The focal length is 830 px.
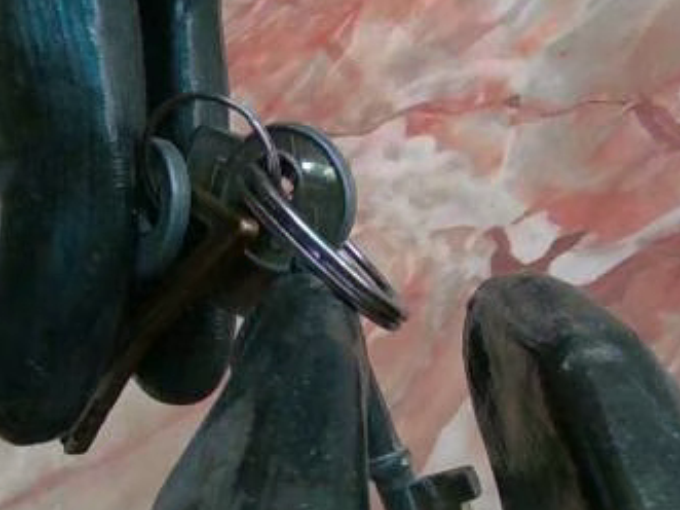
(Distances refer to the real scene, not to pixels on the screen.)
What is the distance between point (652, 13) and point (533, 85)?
63mm

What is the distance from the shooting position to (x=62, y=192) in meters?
0.11

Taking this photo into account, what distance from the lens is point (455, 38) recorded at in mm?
499

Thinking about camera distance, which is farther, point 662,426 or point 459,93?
point 459,93

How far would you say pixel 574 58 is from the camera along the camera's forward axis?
0.40 m

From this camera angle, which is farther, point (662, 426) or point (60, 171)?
point (60, 171)

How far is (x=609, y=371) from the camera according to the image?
0.07m

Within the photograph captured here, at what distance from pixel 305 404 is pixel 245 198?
4.7 cm

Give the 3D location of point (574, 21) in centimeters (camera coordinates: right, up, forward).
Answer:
(11.8, 11.8, 41.8)

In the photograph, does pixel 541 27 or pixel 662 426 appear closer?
pixel 662 426

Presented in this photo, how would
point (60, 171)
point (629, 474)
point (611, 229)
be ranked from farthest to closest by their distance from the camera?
point (611, 229), point (60, 171), point (629, 474)

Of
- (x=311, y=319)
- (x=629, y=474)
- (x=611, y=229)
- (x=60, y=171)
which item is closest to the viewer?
(x=629, y=474)

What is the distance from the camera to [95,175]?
0.360 ft

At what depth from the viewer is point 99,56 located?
0.370 feet

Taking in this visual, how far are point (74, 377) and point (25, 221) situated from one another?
0.02m

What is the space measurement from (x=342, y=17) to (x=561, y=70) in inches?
11.76

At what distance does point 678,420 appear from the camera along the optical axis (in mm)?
63

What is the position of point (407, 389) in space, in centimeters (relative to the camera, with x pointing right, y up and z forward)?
(2.8, -5.5, 33.3)

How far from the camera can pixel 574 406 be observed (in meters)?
0.07

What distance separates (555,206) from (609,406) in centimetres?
28.6

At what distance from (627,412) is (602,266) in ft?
0.81

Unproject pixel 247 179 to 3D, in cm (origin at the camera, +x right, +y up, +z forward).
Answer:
(-1.2, 1.0, 11.0)

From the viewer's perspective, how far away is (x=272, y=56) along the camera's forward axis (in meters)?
0.72
